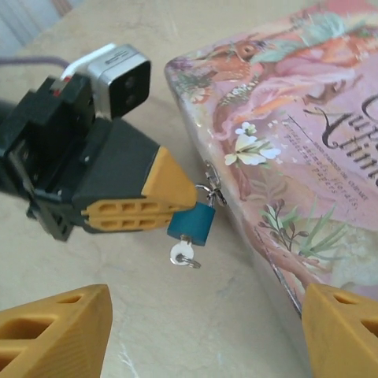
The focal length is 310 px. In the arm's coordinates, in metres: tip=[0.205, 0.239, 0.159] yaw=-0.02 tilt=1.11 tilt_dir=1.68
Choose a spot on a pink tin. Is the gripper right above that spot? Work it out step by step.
Pink tin: pixel (333, 142)
Going straight down, the gripper lands at: (263, 364)
Gap right in the image ≈ 0.064 m
Gap up in the image ≈ 0.108 m
Image right, in the arm's axes = (cos(yaw), sin(yaw)) = (cos(-0.02), sin(-0.02)) = (1.000, -0.020)
Image up, in the arm's axes = (-sin(yaw), cos(yaw)) = (0.020, 1.000)
Move = gap right · image right + gap up · image up = 0.064 · (1.000, -0.020) + 0.108 · (0.020, 1.000) = (0.066, 0.107) m
Goal = tip + move = (0.205, 0.239) + (0.066, 0.107) = (0.271, 0.346) m
Length of the move = √(0.066² + 0.107²) = 0.126 m
Lined up (within 0.02 m)? 0.126 ≥ 0.02, so no
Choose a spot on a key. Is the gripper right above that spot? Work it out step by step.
Key: pixel (183, 254)
Going straight down, the gripper lands at: (263, 364)
Gap right in the image ≈ -0.032 m
Gap up in the image ≈ 0.048 m
Image right, in the arm's axes = (cos(yaw), sin(yaw)) = (cos(-0.02), sin(-0.02)) = (1.000, -0.020)
Image up, in the arm's axes = (-sin(yaw), cos(yaw)) = (0.020, 1.000)
Move = gap right · image right + gap up · image up = -0.032 · (1.000, -0.020) + 0.048 · (0.020, 1.000) = (-0.031, 0.049) m
Goal = tip + move = (0.205, 0.239) + (-0.031, 0.049) = (0.174, 0.288) m
Length of the move = √((-0.031)² + 0.049²) = 0.058 m
Lined up (within 0.02 m)? 0.058 ≥ 0.02, so no
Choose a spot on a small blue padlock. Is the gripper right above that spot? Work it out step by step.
Small blue padlock: pixel (193, 223)
Going straight down, the gripper lands at: (263, 364)
Gap right in the image ≈ -0.025 m
Gap up in the image ≈ 0.066 m
Image right, in the arm's axes = (cos(yaw), sin(yaw)) = (cos(-0.02), sin(-0.02)) = (1.000, -0.020)
Image up, in the arm's axes = (-sin(yaw), cos(yaw)) = (0.020, 1.000)
Move = gap right · image right + gap up · image up = -0.025 · (1.000, -0.020) + 0.066 · (0.020, 1.000) = (-0.024, 0.067) m
Goal = tip + move = (0.205, 0.239) + (-0.024, 0.067) = (0.181, 0.306) m
Length of the move = √((-0.024)² + 0.067²) = 0.071 m
Lined up (within 0.02 m)? 0.071 ≥ 0.02, so no
